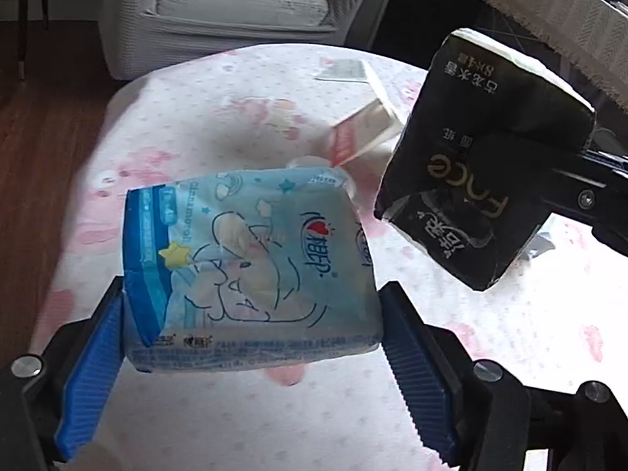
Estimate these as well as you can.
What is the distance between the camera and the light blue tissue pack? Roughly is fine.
I'd estimate 11 centimeters.
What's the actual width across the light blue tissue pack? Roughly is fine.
That'd be about 7 centimeters.
